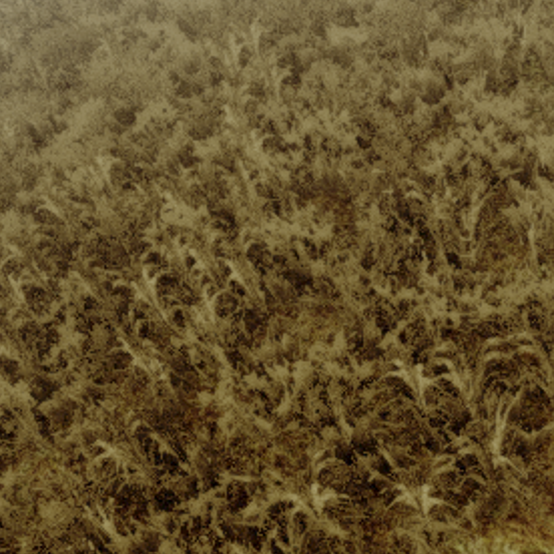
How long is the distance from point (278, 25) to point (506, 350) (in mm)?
4103

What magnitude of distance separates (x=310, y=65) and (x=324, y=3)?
78 centimetres

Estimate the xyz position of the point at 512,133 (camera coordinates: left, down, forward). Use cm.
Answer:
(-166, -109, 498)

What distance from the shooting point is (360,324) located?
176 inches

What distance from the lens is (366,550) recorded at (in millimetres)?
3771

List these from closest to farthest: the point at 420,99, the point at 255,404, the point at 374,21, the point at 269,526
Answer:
the point at 269,526
the point at 255,404
the point at 420,99
the point at 374,21

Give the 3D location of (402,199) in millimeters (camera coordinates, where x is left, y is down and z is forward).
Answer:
(-839, -581, 4738)

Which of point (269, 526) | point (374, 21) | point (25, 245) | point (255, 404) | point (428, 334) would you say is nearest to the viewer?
point (269, 526)

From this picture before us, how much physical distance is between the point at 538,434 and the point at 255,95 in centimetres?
378

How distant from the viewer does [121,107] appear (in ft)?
22.4

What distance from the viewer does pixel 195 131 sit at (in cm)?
625

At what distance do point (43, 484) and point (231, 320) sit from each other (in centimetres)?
165

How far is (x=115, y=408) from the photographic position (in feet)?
15.3

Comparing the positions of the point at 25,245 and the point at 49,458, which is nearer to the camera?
the point at 49,458

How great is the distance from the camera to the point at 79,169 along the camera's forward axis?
5.63m

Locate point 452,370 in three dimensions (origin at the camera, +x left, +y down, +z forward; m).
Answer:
(-0.84, 0.43, 3.60)

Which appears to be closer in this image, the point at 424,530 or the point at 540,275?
the point at 424,530

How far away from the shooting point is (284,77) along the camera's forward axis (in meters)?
6.03

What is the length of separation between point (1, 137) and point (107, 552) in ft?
14.5

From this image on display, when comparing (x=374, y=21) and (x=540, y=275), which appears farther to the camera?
(x=374, y=21)

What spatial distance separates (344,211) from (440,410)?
1.77 metres

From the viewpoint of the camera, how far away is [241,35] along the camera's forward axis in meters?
6.29

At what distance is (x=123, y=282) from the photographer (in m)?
4.57
